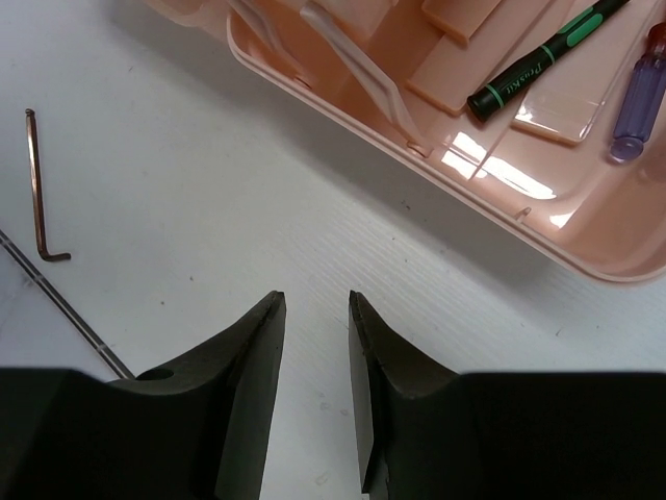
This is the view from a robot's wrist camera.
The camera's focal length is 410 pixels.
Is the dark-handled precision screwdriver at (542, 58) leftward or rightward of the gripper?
right
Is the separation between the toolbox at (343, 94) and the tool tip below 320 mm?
yes
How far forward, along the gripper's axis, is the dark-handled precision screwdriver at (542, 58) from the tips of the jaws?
0.154 m
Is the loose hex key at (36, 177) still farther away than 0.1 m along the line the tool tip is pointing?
yes
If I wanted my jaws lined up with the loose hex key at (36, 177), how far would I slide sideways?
left 0.271 m
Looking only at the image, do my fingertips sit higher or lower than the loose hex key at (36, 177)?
lower
